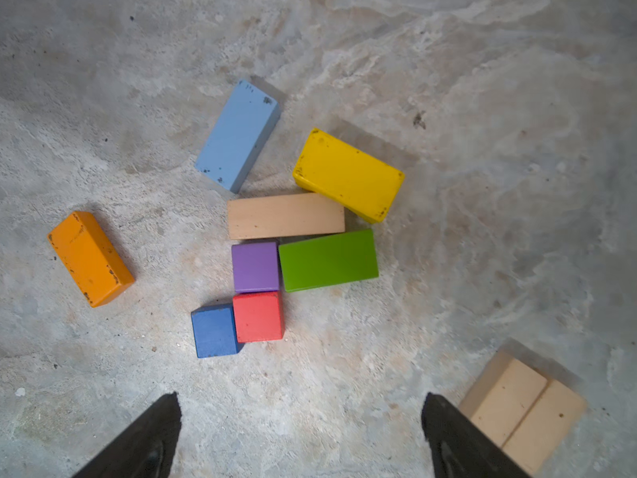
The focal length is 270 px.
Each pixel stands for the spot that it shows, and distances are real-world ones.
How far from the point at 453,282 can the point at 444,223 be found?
37mm

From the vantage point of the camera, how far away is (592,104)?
0.600 ft

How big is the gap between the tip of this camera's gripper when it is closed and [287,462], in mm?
134

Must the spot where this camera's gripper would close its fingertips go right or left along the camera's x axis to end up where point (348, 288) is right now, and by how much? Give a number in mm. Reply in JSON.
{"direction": "right", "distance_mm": 27}

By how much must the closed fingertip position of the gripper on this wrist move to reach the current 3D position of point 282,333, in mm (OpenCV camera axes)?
(-17, 2, 81)

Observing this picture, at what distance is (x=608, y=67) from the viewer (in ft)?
0.600

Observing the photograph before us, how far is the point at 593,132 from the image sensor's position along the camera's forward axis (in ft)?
0.599

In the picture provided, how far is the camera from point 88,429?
18.6cm

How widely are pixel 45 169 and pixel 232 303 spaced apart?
16.9 cm

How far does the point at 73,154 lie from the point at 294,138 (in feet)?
0.531

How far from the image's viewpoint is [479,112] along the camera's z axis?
184 millimetres

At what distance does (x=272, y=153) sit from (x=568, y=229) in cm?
19.7

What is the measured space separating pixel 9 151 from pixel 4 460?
23.0 cm

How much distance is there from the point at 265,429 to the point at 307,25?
0.859 ft

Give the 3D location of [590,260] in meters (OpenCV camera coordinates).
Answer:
(0.171, 0.013, 0.182)

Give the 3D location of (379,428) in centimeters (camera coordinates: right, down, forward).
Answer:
(4.2, 12.4, 18.3)

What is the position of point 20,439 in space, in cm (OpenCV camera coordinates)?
(-23.9, 14.9, 18.7)

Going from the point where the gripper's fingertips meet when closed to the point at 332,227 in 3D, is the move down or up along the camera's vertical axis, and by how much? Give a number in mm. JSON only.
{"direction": "up", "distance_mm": 62}

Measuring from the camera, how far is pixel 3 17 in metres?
0.188

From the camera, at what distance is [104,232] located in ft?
0.613

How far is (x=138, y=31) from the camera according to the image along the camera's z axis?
187 millimetres

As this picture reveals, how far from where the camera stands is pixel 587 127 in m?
0.183
